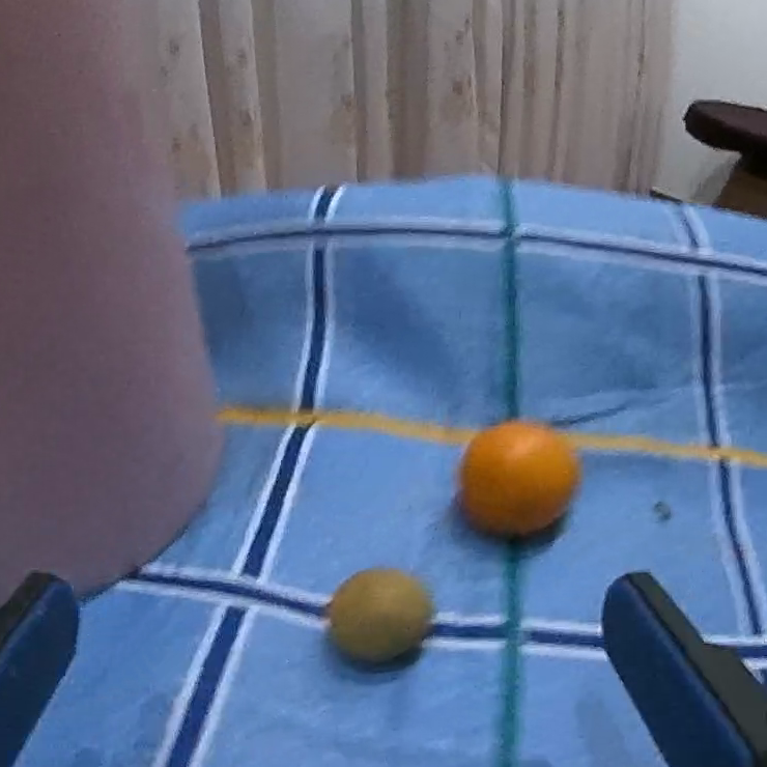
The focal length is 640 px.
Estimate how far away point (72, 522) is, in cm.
16.3
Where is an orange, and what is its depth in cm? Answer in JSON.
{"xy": [519, 473], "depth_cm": 17.6}
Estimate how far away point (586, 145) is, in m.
1.744
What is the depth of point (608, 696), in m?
0.141
